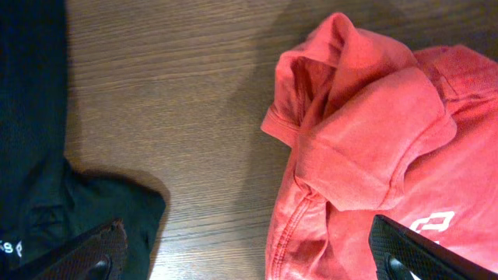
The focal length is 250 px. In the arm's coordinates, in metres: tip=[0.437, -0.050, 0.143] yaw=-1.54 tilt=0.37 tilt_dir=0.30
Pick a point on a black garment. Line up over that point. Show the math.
Black garment: pixel (56, 204)
Going straight down, the gripper lands at: (265, 160)
Gap right in the image ≈ -0.208 m
Gap up in the image ≈ -0.047 m
Image right, in the arm's axes = (cos(yaw), sin(yaw)) = (cos(-1.54), sin(-1.54)) = (0.031, -1.000)
Image up, in the arm's axes = (-sin(yaw), cos(yaw)) = (1.000, 0.031)
Move = gap right × image right + gap up × image up = -0.208 × (0.031, -1.000) + (-0.047) × (1.000, 0.031) = (-0.053, 0.207) m
Target = tip + move = (0.437, -0.050) + (-0.053, 0.207) = (0.384, 0.157) m
Length of the move = √((-0.053)² + 0.207²) = 0.214 m
Lined up to begin with (within 0.02 m)? 0.214 ≥ 0.02, so no
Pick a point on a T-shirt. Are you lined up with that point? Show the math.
T-shirt: pixel (383, 113)
Going straight down, the gripper lands at: (265, 160)
Gap right in the image ≈ 0.081 m
Gap up in the image ≈ 0.046 m
Image right, in the arm's axes = (cos(yaw), sin(yaw)) = (cos(-1.54), sin(-1.54)) = (0.031, -1.000)
Image up, in the arm's axes = (-sin(yaw), cos(yaw)) = (1.000, 0.031)
Move = gap right × image right + gap up × image up = 0.081 × (0.031, -1.000) + 0.046 × (1.000, 0.031) = (0.049, -0.080) m
Target = tip + move = (0.437, -0.050) + (0.049, -0.080) = (0.486, -0.130) m
Length of the move = √(0.049² + (-0.080)²) = 0.094 m
Lined up (within 0.02 m)? 0.094 ≥ 0.02, so no
